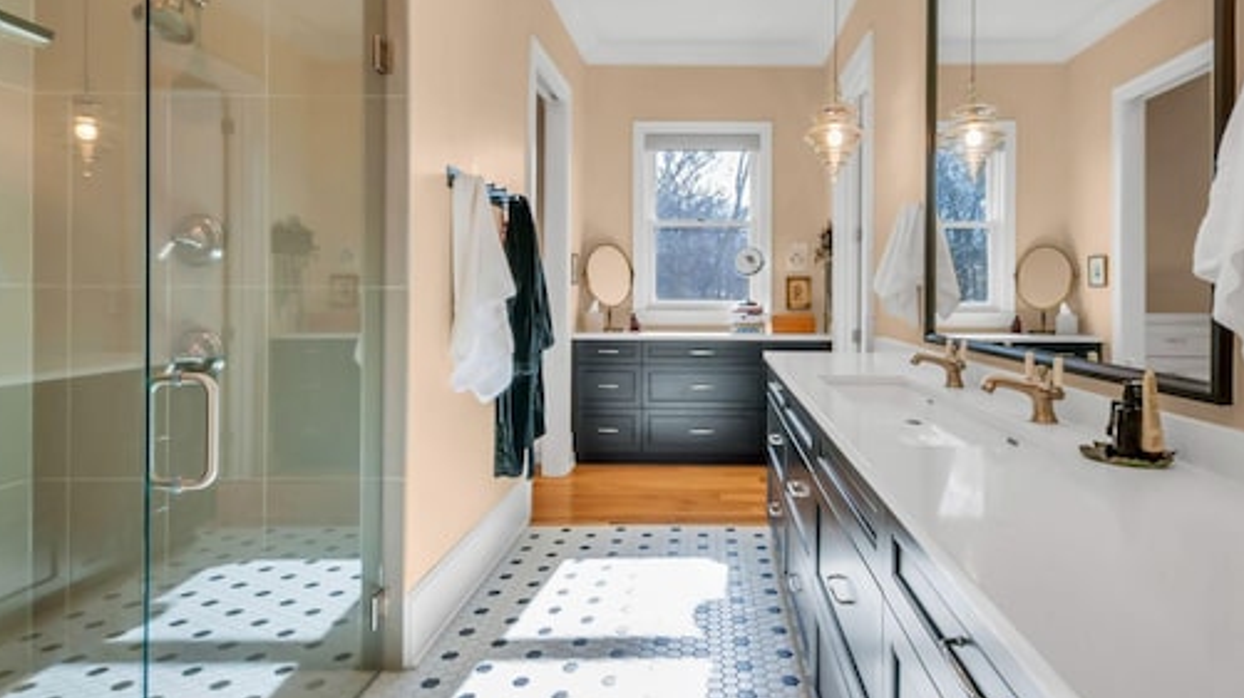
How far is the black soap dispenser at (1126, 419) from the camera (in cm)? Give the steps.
Edge pixels: (1127, 381), (1129, 457)
True size ~ 13.4 cm
Size in the image = sqrt((1129 - 1127)**2 + (457 - 381)**2) = 76 px
Focal length ~ 630 px
Distance from the camera = focal length * true size / size in the image = 630 * 13.4 / 76 = 111.1 cm
